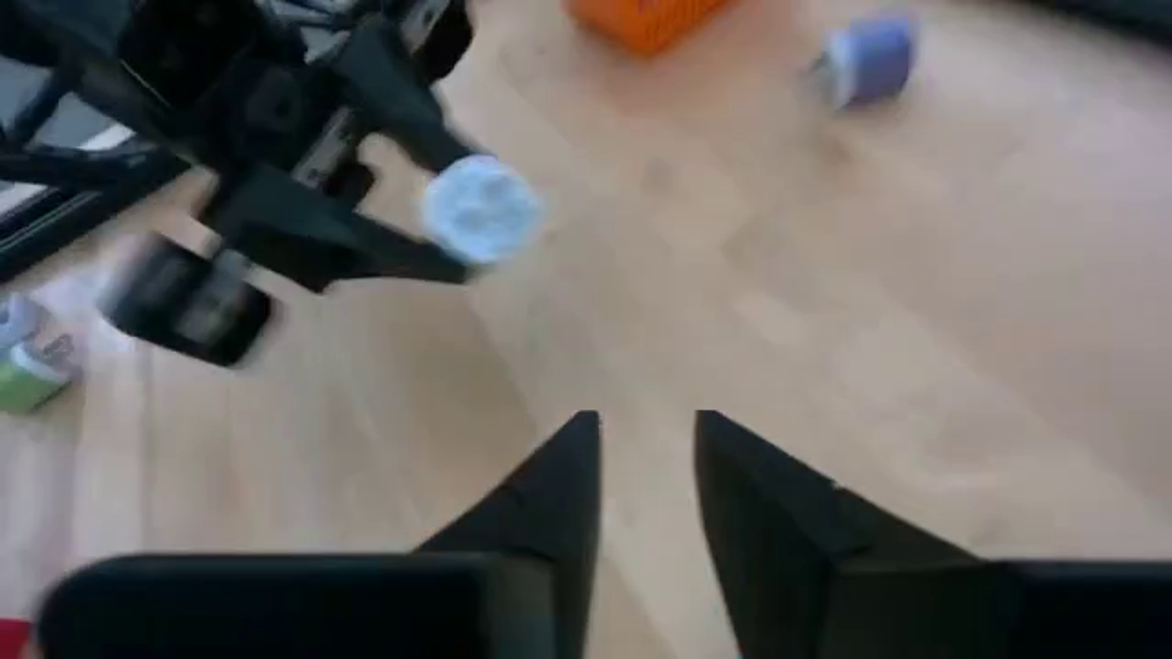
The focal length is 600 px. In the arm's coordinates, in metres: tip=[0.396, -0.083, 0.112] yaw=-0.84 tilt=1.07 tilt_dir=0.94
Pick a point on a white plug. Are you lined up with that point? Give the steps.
White plug: at (482, 207)
Spot straight below the gripper: (741, 586)
Error right in the picture ≈ -0.053 m
Error up in the picture ≈ 0.098 m
Picture right, in the arm's axes = (cos(yaw), sin(yaw)) = (cos(-0.84), sin(-0.84)) = (0.667, -0.745)
Picture up, in the arm's axes = (-sin(yaw), cos(yaw)) = (0.745, 0.667)
Move = error right × picture right + error up × picture up = -0.053 × (0.667, -0.745) + 0.098 × (0.745, 0.667) = (0.038, 0.105) m
New position = tip + move = (0.396, -0.083) + (0.038, 0.105) = (0.434, 0.022) m
Length of the move = √(0.038² + 0.105²) = 0.112 m
Lined up (within 0.02 m)? 0.112 ≥ 0.02, so no
